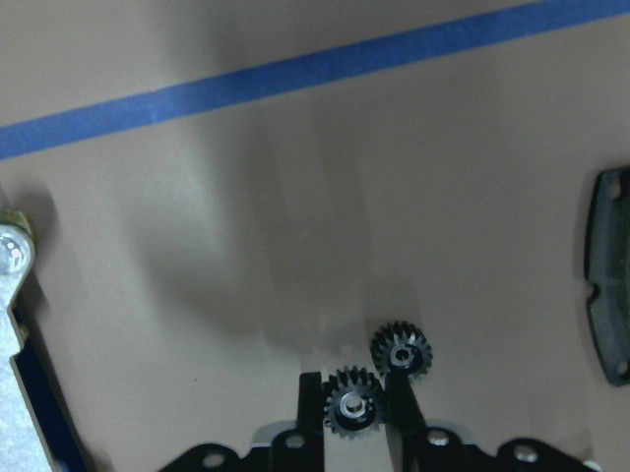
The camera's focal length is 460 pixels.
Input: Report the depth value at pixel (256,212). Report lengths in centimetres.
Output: about 15.7 centimetres
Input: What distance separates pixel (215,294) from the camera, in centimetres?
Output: about 16.3 centimetres
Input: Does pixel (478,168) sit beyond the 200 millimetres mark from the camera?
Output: no
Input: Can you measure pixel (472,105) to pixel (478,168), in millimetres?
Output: about 22 millimetres
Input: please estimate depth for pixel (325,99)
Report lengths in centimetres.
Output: about 15.0 centimetres
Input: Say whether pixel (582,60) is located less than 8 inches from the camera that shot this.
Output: yes
